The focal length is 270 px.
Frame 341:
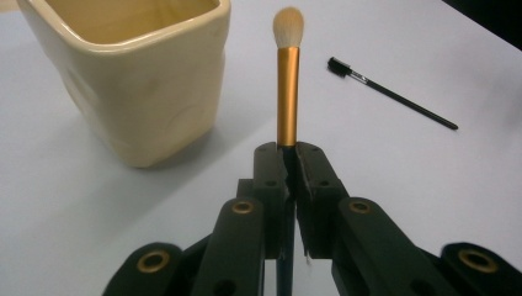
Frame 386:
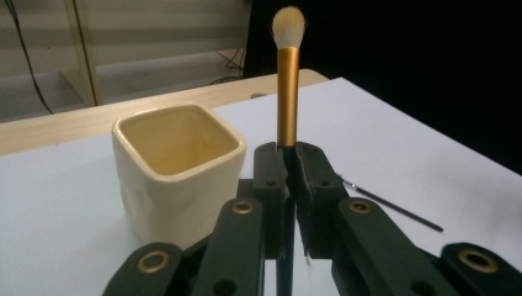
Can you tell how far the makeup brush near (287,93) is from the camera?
8.2 cm
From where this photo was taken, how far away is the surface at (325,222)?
7.8 cm
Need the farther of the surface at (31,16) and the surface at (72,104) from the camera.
The surface at (72,104)
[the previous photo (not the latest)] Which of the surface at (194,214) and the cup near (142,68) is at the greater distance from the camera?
The surface at (194,214)
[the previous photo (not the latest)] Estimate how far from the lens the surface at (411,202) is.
23.3 cm
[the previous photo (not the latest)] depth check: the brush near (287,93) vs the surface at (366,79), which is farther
The surface at (366,79)
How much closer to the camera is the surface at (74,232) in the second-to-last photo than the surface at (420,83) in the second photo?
86.5 cm
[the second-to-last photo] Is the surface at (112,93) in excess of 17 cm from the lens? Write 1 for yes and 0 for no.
0
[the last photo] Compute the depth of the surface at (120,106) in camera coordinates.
42.5 cm
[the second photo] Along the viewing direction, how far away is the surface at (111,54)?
130.9 cm
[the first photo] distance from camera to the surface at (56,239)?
16.0 cm
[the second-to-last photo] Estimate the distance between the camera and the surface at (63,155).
18.6 cm
